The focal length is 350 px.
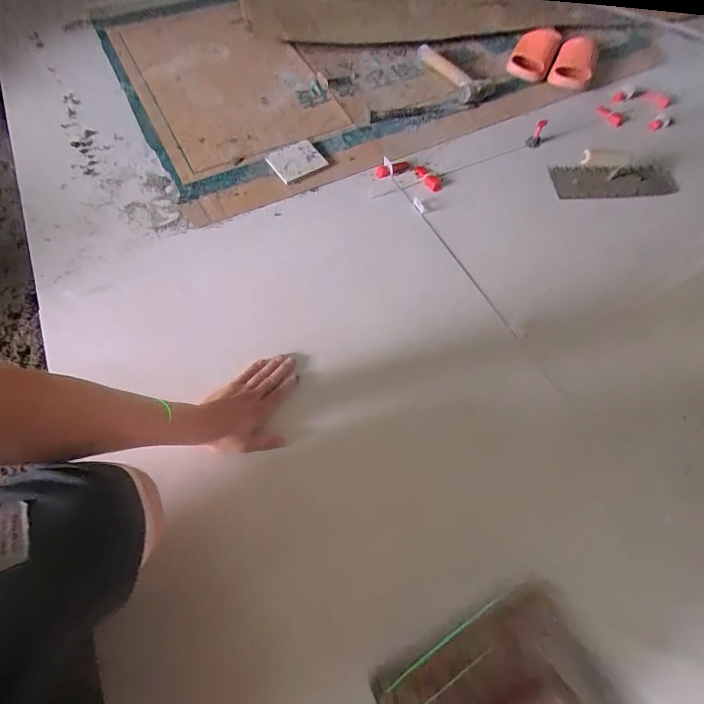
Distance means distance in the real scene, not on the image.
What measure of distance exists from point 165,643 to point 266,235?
27.19 inches

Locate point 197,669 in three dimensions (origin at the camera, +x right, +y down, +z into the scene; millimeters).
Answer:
(-209, 429, 470)

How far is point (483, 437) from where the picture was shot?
0.543 meters

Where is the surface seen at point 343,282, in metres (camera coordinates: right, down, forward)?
(-0.019, -0.158, 0.786)

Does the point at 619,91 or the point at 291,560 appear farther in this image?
the point at 619,91

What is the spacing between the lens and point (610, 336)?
678 millimetres

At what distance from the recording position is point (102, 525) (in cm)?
36.3

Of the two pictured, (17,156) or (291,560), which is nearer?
(291,560)

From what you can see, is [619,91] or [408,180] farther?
[619,91]

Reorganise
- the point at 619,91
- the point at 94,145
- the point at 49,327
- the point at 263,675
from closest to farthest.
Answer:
1. the point at 263,675
2. the point at 49,327
3. the point at 94,145
4. the point at 619,91

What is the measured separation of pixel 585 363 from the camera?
2.107ft

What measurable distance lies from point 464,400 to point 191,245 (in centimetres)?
59.1

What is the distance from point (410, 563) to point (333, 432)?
0.781 feet

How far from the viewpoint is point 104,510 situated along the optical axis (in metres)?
0.362

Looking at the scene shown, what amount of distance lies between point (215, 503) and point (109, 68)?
3.485ft

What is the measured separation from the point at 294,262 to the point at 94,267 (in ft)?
1.229

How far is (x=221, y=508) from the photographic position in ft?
1.735

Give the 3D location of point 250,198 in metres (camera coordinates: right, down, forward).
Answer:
(-0.216, -0.328, 0.743)

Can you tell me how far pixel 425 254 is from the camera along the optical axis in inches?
29.91

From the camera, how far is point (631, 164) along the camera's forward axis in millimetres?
854

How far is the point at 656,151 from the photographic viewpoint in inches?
35.42

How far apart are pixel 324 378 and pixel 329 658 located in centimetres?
40.1

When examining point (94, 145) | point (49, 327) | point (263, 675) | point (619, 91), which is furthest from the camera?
point (619, 91)
